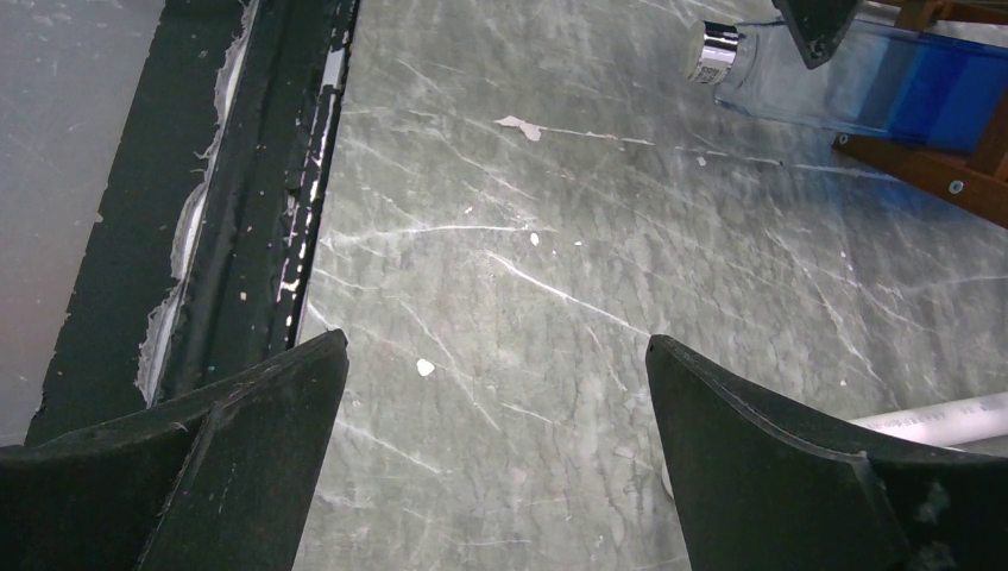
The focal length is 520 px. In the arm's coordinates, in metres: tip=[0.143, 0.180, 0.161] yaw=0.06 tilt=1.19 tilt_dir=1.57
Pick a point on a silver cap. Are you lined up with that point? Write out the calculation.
Silver cap: pixel (712, 36)
Spot straight below the gripper: (460, 398)
Error right in the image ≈ 0.133 m
Error up in the image ≈ 0.199 m
Image right, in the arm's axes = (cos(yaw), sin(yaw)) = (cos(0.06), sin(0.06)) = (0.998, 0.060)
Image up, in the arm's axes = (-sin(yaw), cos(yaw)) = (-0.060, 0.998)
Move = error right * image right + error up * image up = 0.133 * (0.998, 0.060) + 0.199 * (-0.060, 0.998) = (0.121, 0.207) m
New position = tip + move = (0.143, 0.180) + (0.121, 0.207) = (0.264, 0.387) m
Length of the move = sqrt(0.121^2 + 0.207^2) = 0.240 m
Lined up (within 0.02 m)? 0.240 >= 0.02, so no
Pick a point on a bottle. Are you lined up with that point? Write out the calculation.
Bottle: pixel (908, 88)
Spot straight below the gripper: (460, 398)
Error right in the image ≈ 0.259 m
Error up in the image ≈ 0.181 m
Image right, in the arm's axes = (cos(yaw), sin(yaw)) = (cos(0.06), sin(0.06)) = (0.998, 0.060)
Image up, in the arm's axes = (-sin(yaw), cos(yaw)) = (-0.060, 0.998)
Move = error right * image right + error up * image up = 0.259 * (0.998, 0.060) + 0.181 * (-0.060, 0.998) = (0.248, 0.196) m
New position = tip + move = (0.143, 0.180) + (0.248, 0.196) = (0.391, 0.376) m
Length of the move = sqrt(0.248^2 + 0.196^2) = 0.316 m
Lined up (within 0.02 m)? 0.316 >= 0.02, so no
